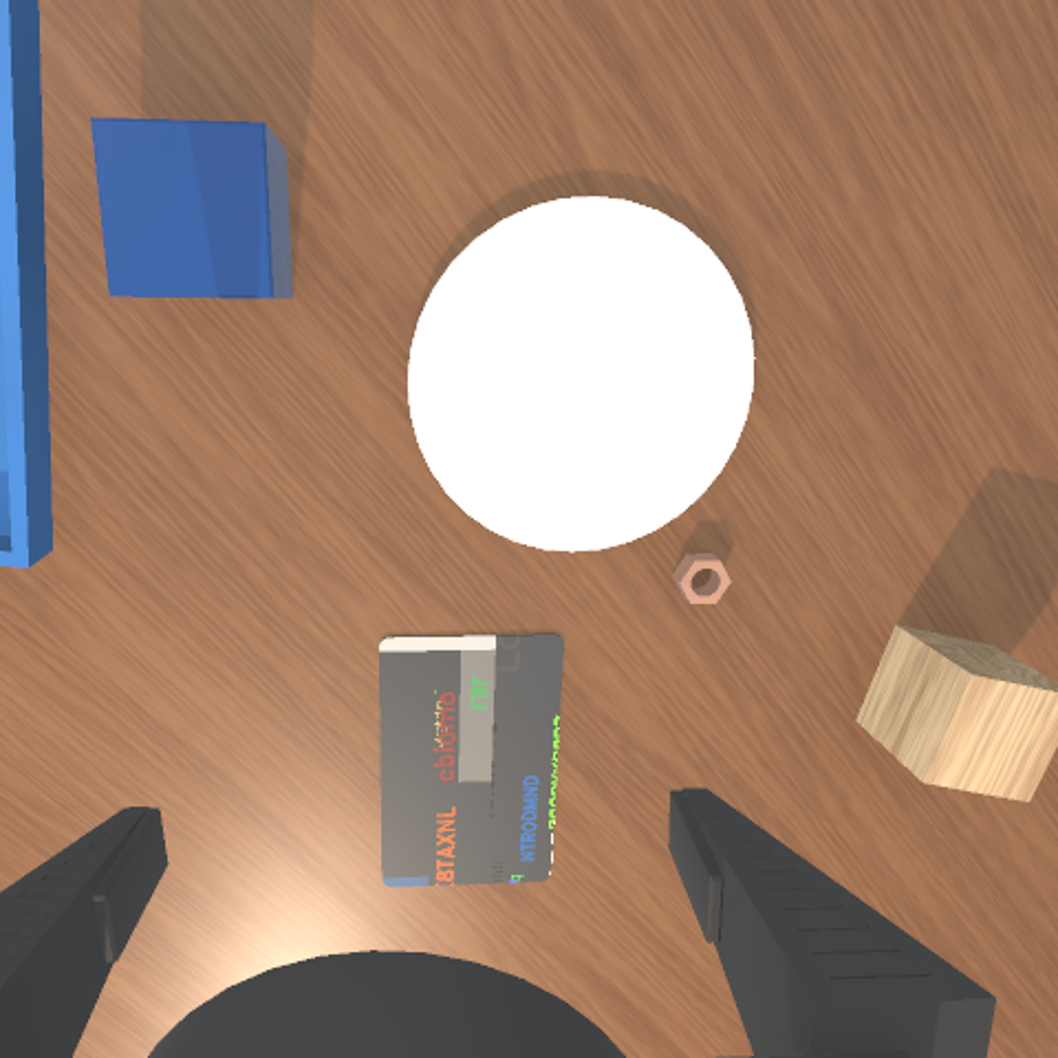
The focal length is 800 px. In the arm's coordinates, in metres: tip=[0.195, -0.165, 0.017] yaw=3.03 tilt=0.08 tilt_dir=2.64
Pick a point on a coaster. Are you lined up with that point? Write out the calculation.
Coaster: at (580, 373)
Where the gripper would land: (408, 621)
Gap right in the picture ~ 0.048 m
Gap up in the picture ~ 0.069 m
Picture right, in the arm's axes = (cos(yaw), sin(yaw)) = (cos(3.03), sin(3.03)) = (-0.994, 0.111)
Picture up, in the arm's axes = (-sin(yaw), cos(yaw)) = (-0.111, -0.994)
Move = gap right * picture right + gap up * picture up = 0.048 * (-0.994, 0.111) + 0.069 * (-0.111, -0.994) = (-0.055, -0.063) m
New position = tip + move = (0.195, -0.165) + (-0.055, -0.063) = (0.140, -0.228) m
Distance to move = sqrt((-0.055)**2 + (-0.063)**2) = 0.084 m
Lined up (within 0.02 m)? 0.084 >= 0.02, so no
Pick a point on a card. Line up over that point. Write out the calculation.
Card: at (468, 757)
Where the gripper would land: (408, 621)
Gap right in the picture ~ 0.015 m
Gap up in the picture ~ -0.046 m
Picture right, in the arm's axes = (cos(yaw), sin(yaw)) = (cos(3.03), sin(3.03)) = (-0.994, 0.111)
Picture up, in the arm's axes = (-sin(yaw), cos(yaw)) = (-0.111, -0.994)
Move = gap right * picture right + gap up * picture up = 0.015 * (-0.994, 0.111) + (-0.046) * (-0.111, -0.994) = (-0.010, 0.047) m
New position = tip + move = (0.195, -0.165) + (-0.010, 0.047) = (0.185, -0.118) m
Distance to move = sqrt((-0.010)**2 + 0.047**2) = 0.048 m
Lined up already (within 0.02 m)? 0.048 >= 0.02, so no
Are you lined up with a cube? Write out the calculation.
Cube: at (192, 208)
Where the gripper would land: (408, 621)
Gap right in the picture ~ -0.039 m
Gap up in the picture ~ 0.108 m
Picture right, in the arm's axes = (cos(yaw), sin(yaw)) = (cos(3.03), sin(3.03)) = (-0.994, 0.111)
Picture up, in the arm's axes = (-sin(yaw), cos(yaw)) = (-0.111, -0.994)
Move = gap right * picture right + gap up * picture up = -0.039 * (-0.994, 0.111) + 0.108 * (-0.111, -0.994) = (0.027, -0.112) m
New position = tip + move = (0.195, -0.165) + (0.027, -0.112) = (0.222, -0.277) m
Distance to move = sqrt(0.027**2 + (-0.112)**2) = 0.115 m
Lined up (within 0.02 m)? 0.115 >= 0.02, so no
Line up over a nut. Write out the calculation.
Nut: at (706, 591)
Where the gripper would land: (408, 621)
Gap right in the picture ~ 0.085 m
Gap up in the picture ~ 0.005 m
Picture right, in the arm's axes = (cos(yaw), sin(yaw)) = (cos(3.03), sin(3.03)) = (-0.994, 0.111)
Picture up, in the arm's axes = (-sin(yaw), cos(yaw)) = (-0.111, -0.994)
Move = gap right * picture right + gap up * picture up = 0.085 * (-0.994, 0.111) + 0.005 * (-0.111, -0.994) = (-0.085, 0.004) m
New position = tip + move = (0.195, -0.165) + (-0.085, 0.004) = (0.110, -0.161) m
Distance to move = sqrt((-0.085)**2 + 0.004**2) = 0.085 m
Lined up already (within 0.02 m)? 0.085 >= 0.02, so no
